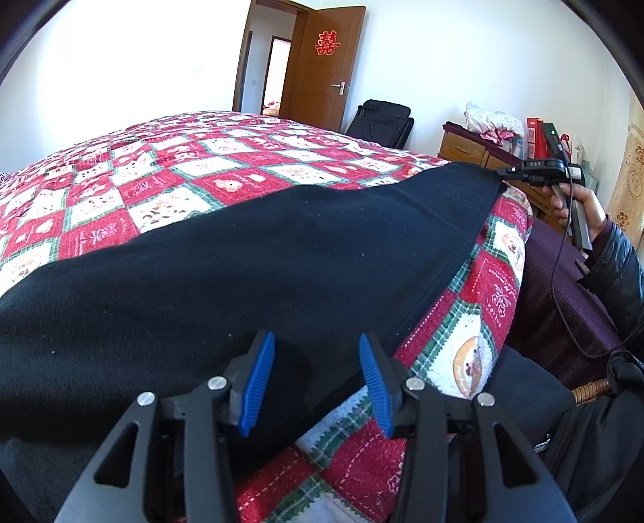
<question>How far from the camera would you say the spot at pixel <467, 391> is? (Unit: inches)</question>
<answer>5.3 inches</answer>
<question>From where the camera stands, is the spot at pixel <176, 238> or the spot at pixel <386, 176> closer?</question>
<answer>the spot at pixel <176, 238></answer>
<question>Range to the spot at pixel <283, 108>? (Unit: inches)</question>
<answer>102.1 inches</answer>
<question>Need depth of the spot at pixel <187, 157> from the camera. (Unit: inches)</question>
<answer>13.9 inches</answer>
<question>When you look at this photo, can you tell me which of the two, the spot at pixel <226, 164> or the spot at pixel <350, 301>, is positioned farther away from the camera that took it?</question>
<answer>the spot at pixel <226, 164></answer>
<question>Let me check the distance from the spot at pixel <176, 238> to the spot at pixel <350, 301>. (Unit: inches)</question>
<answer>4.5 inches</answer>
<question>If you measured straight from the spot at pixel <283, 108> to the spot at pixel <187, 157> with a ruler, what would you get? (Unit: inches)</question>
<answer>116.0 inches</answer>
